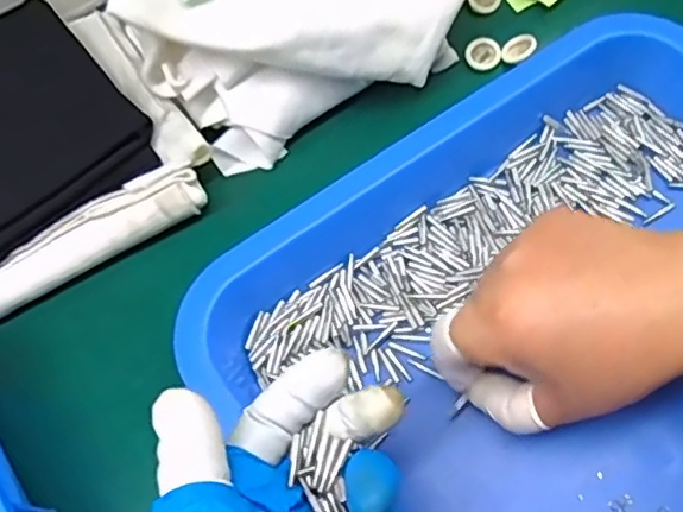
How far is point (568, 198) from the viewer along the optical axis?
1.097ft

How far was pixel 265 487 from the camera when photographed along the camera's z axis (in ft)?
0.715

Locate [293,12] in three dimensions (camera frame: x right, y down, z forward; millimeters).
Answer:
(-16, -108, 343)

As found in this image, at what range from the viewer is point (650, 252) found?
0.757 feet

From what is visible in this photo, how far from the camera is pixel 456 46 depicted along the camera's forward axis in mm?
393

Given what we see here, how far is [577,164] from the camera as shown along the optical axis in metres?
0.342

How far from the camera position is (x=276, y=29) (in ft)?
1.125

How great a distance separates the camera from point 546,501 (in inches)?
10.49

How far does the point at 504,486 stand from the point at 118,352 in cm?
19.7

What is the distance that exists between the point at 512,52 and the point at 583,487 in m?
0.244

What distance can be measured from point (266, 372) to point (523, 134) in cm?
18.1

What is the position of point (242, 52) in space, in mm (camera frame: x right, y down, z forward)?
(-40, -89, 343)

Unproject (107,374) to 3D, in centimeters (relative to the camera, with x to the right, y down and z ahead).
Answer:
(-10.7, 6.0, 34.0)

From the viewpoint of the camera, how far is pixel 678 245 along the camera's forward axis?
23.1cm

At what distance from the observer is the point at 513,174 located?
1.137ft

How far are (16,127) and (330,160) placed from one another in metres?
0.152
